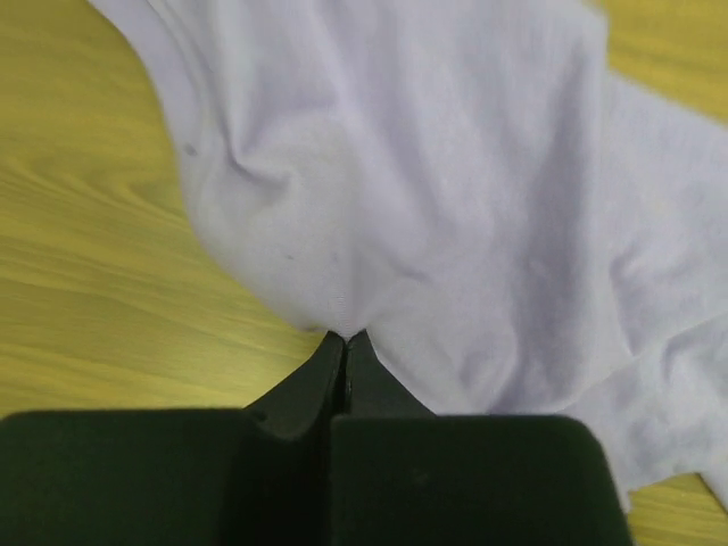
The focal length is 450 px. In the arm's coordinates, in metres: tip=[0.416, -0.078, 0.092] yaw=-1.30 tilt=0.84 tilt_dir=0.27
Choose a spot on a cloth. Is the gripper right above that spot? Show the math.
Cloth: at (433, 175)
Where the gripper would land: (352, 314)
Error right in the picture ≈ 0.037 m
Error up in the picture ≈ 0.063 m
Picture right, in the arm's axes = (cos(yaw), sin(yaw)) = (cos(-1.30), sin(-1.30)) = (0.267, -0.964)
Picture up, in the arm's axes = (-sin(yaw), cos(yaw)) = (0.964, 0.267)
Move = error right · picture right + error up · picture up = 0.037 · (0.267, -0.964) + 0.063 · (0.964, 0.267) = (0.071, -0.019) m
Goal = tip + move = (0.416, -0.078) + (0.071, -0.019) = (0.487, -0.097) m
Distance to move = √(0.071² + (-0.019)²) = 0.073 m
Lined up (within 0.02 m)? 0.073 ≥ 0.02, so no
